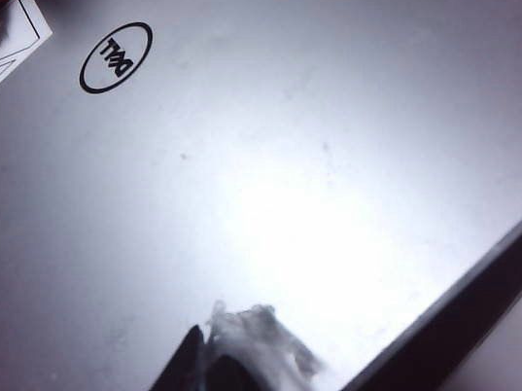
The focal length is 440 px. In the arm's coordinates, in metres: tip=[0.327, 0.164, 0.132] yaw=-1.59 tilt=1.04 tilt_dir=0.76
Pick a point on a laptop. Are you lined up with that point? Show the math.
Laptop: pixel (293, 118)
Going straight down, the gripper lands at: (310, 308)
Error right in the image ≈ -0.023 m
Error up in the image ≈ 0.057 m
Image right, in the arm's axes = (cos(yaw), sin(yaw)) = (cos(-1.59), sin(-1.59)) = (-0.019, -1.000)
Image up, in the arm's axes = (-sin(yaw), cos(yaw)) = (1.000, -0.019)
Move = error right · image right + error up · image up = -0.023 · (-0.019, -1.000) + 0.057 · (1.000, -0.019) = (0.057, 0.022) m
Target = tip + move = (0.327, 0.164) + (0.057, 0.022) = (0.384, 0.186) m
Length of the move = √(0.057² + 0.022²) = 0.061 m
Lined up (within 0.02 m)? 0.061 ≥ 0.02, so no
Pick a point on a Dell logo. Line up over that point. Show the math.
Dell logo: pixel (121, 50)
Going straight down, the gripper lands at: (310, 308)
Error right in the image ≈ -0.124 m
Error up in the image ≈ 0.102 m
Image right, in the arm's axes = (cos(yaw), sin(yaw)) = (cos(-1.59), sin(-1.59)) = (-0.019, -1.000)
Image up, in the arm's axes = (-sin(yaw), cos(yaw)) = (1.000, -0.019)
Move = error right · image right + error up · image up = -0.124 · (-0.019, -1.000) + 0.102 · (1.000, -0.019) = (0.104, 0.122) m
Target = tip + move = (0.327, 0.164) + (0.104, 0.122) = (0.431, 0.286) m
Length of the move = √(0.104² + 0.122²) = 0.160 m
Lined up to begin with (within 0.02 m)? 0.160 ≥ 0.02, so no
